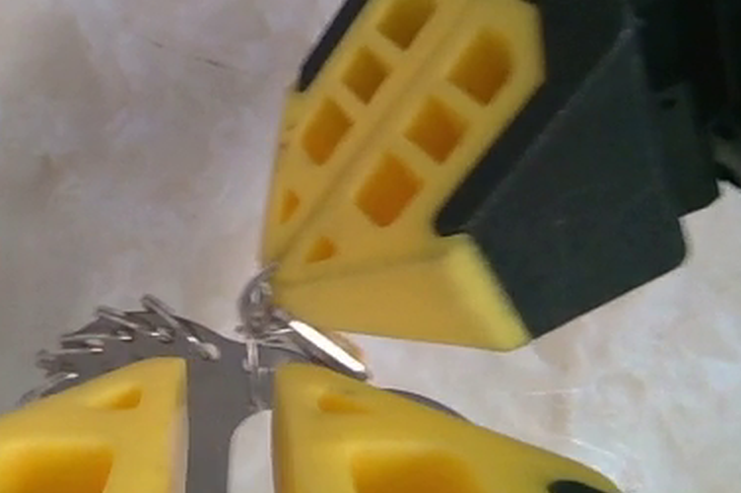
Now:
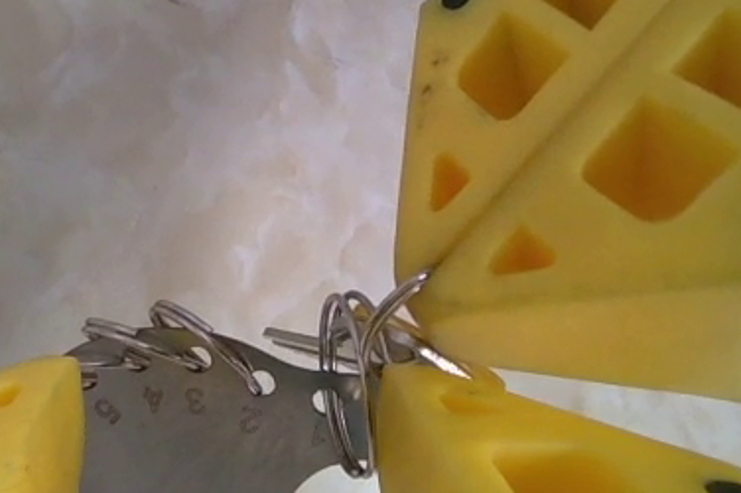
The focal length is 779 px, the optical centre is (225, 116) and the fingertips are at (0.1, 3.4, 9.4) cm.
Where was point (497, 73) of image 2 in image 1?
[323, 135]
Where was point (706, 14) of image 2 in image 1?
[419, 97]
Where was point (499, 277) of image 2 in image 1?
[309, 264]
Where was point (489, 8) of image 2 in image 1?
[319, 92]
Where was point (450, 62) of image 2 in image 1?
[296, 127]
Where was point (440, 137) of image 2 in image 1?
[287, 176]
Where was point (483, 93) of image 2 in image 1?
[312, 148]
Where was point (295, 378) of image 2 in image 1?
[233, 341]
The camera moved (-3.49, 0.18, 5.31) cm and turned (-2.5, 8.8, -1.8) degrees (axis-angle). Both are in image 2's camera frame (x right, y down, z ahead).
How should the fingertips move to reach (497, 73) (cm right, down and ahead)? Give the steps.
Match in image 1: (323, 135)
Lens distortion: small
Without the rotation = (323, 135) rotated by (2.5, -8.8, 1.8) degrees = (203, 102)
Shift in x = 203 - 497 = -294 px
Pixels from centre = 203 - 225 = -22 px
Depth = (focal length * move right - pixels from centre * move ahead) / shift = (779 * (-3.49) - (-22) * 5.31) / (-294) = (-2718.71 - (-116.82)) / (-294) = -2601.89 / (-294) = 8.8 cm
Right of the camera = (x - centre x) * depth / focal length = (497 - 225) * 8.8 / 779 = 3.1 cm
Down from the camera = (y - centre y) * depth / focal length = (73 - 116) * 8.8 / 779 = -0.5 cm
From the fingertips = (right, down, depth) - fingertips = (3.1, -0.5, 8.8) - (0.1, 3.4, 9.4) = (3.0, -3.9, -0.6) cm
Is that point where the fingertips would close? no
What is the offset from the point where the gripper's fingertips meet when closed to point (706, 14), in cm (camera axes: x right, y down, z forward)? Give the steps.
Match in image 1: (419, 97)
Lens distortion: small
Without the rotation = (419, 97) rotated by (2.5, -8.8, 1.8) degrees = (297, 68)
Shift in x = 297 - 706 = -409 px
Pixels from centre = 297 - 225 = 72 px
Depth = (focal length * move right - pixels from centre * move ahead) / shift = (779 * (-3.49) - 72 * 5.31) / (-409) = (-2718.71 - 382.32) / (-409) = -3101.03 / (-409) = 7.6 cm
Right of the camera = (x - centre x) * depth / focal length = (706 - 225) * 7.6 / 779 = 4.7 cm
Down from the camera = (y - centre y) * depth / focal length = (14 - 116) * 7.6 / 779 = -1.0 cm
From the fingertips = (right, down, depth) - fingertips = (4.7, -1.0, 7.6) - (0.1, 3.4, 9.4) = (4.6, -4.4, -1.8) cm
Is that point where the fingertips would close? no
